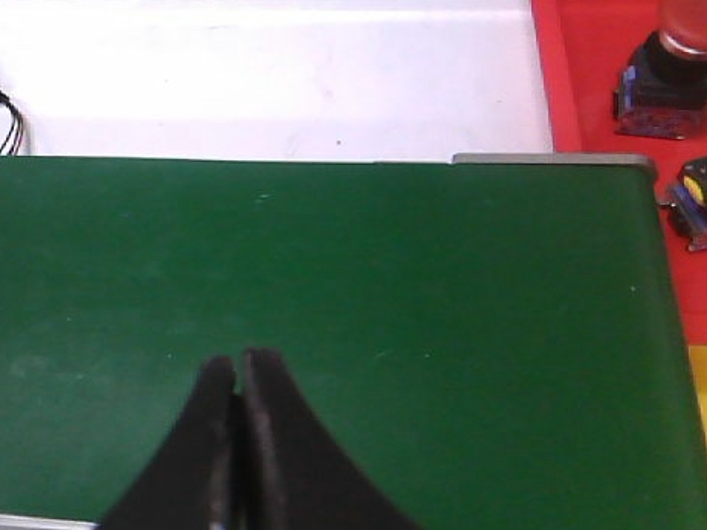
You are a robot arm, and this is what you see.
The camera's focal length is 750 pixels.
[request] Along the tool's pointing axis, how far past the tip is the red button, in cm? Round it. Format: JSON
[reply] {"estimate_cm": 23}
[request] Is the red button further left than the gripper is? Format: JSON
[reply] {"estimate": false}
[request] In the hand cam, gripper up or down to aim squarely at the red button? Format: JSON
[reply] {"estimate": "up"}
